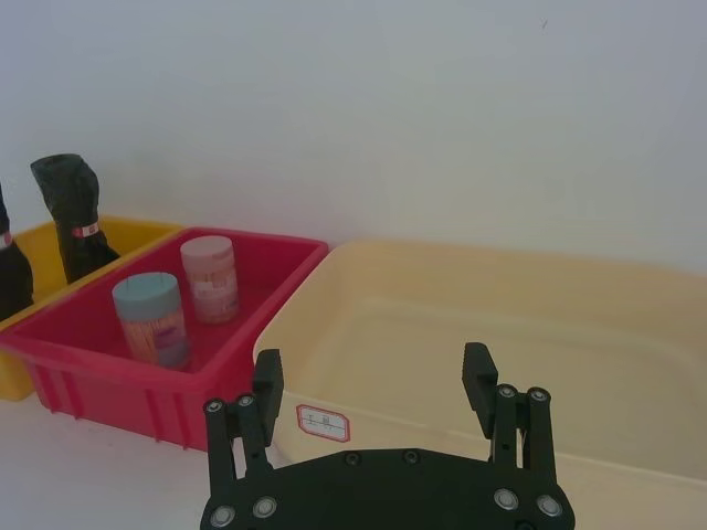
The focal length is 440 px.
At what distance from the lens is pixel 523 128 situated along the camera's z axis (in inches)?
15.07

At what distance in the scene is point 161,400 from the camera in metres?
0.288

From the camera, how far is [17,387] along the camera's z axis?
34.2cm

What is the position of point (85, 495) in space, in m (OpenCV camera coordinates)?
(-0.176, 0.150, 0.281)

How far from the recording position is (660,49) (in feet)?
1.091

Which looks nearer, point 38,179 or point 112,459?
point 112,459

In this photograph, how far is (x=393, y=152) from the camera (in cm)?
42.3

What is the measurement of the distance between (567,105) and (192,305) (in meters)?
0.410

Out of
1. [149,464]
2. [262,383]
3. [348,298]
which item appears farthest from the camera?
[348,298]

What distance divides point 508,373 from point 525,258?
113 mm

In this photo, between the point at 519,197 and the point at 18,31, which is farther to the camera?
the point at 18,31

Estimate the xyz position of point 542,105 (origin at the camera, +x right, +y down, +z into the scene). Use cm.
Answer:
(16.1, -13.8, 37.1)

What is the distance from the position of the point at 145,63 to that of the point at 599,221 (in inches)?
18.92

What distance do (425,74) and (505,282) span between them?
0.211 m

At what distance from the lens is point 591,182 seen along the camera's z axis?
38.6 centimetres

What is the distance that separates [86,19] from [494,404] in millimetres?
539

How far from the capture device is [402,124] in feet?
1.341

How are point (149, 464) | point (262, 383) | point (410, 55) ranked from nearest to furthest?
point (262, 383)
point (149, 464)
point (410, 55)

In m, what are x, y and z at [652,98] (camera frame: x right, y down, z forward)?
(0.240, -0.135, 0.347)

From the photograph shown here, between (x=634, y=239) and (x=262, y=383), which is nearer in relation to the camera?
(x=262, y=383)

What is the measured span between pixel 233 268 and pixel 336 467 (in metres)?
0.348

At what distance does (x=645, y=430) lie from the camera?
1.055 feet

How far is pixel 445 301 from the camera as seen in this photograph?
456mm
